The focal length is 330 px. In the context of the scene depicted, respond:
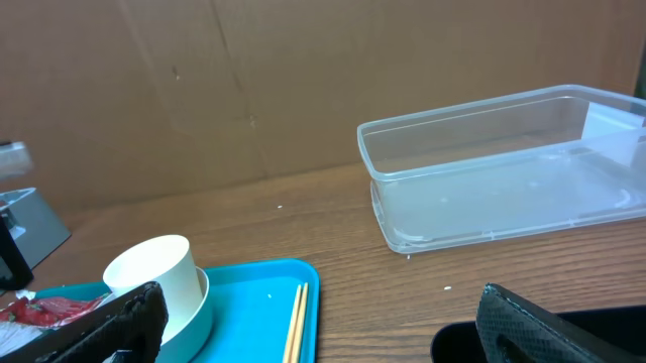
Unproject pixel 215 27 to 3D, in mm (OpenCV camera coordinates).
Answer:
(-169, -247, 528)

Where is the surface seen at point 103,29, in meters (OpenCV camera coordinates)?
(-0.358, -0.249, 0.535)

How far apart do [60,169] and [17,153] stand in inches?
17.72

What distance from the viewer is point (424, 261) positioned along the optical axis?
14.11 inches

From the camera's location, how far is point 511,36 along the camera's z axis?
20.48 inches

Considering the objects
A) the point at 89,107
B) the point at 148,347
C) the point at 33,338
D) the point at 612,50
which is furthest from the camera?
the point at 89,107

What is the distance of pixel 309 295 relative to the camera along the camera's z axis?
0.337m

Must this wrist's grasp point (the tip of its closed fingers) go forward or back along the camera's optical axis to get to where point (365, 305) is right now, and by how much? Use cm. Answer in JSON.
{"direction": "forward", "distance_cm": 22.7}

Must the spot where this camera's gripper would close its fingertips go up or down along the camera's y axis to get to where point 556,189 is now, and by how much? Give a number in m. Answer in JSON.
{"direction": "up", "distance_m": 0.026}

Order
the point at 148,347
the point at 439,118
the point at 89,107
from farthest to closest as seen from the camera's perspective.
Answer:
the point at 89,107
the point at 439,118
the point at 148,347

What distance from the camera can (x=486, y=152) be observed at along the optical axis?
49.8 cm

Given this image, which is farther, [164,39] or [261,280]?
[164,39]

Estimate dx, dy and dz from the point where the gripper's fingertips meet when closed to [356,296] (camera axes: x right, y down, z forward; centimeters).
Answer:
(3.8, 8.5, 23.9)

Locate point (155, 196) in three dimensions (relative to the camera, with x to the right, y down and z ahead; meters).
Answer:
(-0.345, 0.034, 0.686)

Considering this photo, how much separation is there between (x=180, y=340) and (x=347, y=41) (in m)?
0.472

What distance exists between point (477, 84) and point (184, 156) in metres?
0.554

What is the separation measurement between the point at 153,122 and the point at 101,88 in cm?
10.3

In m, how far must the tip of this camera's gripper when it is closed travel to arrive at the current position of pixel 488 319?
0.047

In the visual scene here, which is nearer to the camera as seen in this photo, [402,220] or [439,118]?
[402,220]

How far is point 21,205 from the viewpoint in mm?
533

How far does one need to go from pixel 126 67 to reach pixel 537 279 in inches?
26.14

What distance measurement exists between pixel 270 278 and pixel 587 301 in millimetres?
304

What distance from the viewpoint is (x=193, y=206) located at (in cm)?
61.2

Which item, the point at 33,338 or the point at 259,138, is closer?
the point at 33,338

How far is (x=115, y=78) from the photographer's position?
573 mm

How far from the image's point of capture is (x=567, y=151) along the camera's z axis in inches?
12.37

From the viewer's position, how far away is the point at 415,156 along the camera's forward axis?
49.7cm
